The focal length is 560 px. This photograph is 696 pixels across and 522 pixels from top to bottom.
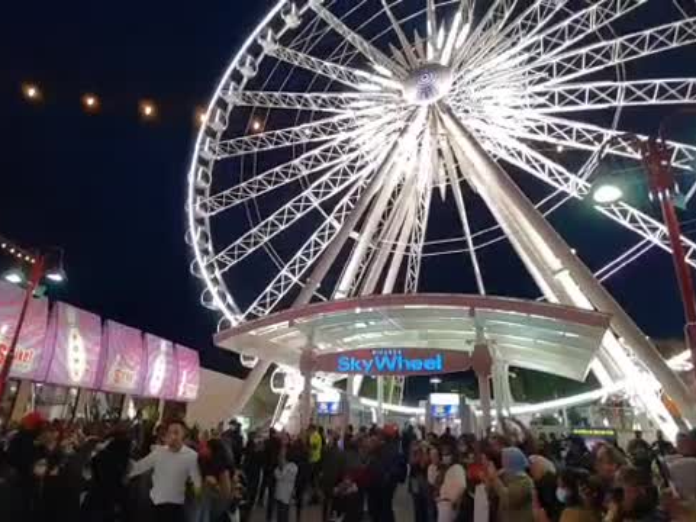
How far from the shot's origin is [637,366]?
17401 mm

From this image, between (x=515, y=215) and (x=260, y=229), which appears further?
(x=260, y=229)

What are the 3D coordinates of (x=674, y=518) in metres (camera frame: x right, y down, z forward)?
(1.79, 1.41, 3.20)

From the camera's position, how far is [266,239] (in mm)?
20595

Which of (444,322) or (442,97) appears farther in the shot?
(442,97)

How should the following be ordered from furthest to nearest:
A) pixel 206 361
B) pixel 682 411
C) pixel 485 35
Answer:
pixel 206 361, pixel 485 35, pixel 682 411

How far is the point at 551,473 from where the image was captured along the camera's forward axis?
515cm

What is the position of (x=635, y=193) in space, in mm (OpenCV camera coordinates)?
(6101, -1436, 12340)

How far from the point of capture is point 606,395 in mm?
23051

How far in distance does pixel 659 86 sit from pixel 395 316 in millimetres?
10577

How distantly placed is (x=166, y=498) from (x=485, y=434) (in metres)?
7.69

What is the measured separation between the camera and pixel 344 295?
20.4m

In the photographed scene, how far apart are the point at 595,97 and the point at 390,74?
674cm

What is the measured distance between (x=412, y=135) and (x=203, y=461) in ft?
52.1

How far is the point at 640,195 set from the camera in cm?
1219

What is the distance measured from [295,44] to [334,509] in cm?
1692

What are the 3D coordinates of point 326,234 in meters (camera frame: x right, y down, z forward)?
(-0.86, -1.08, 22.40)

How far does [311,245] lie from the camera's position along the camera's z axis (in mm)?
21421

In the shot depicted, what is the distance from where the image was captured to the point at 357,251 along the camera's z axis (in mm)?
20315

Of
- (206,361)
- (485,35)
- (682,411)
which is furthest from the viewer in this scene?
(206,361)

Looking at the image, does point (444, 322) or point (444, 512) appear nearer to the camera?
point (444, 512)

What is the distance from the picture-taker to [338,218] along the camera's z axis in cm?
2263

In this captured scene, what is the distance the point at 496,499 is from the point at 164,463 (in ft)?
11.4
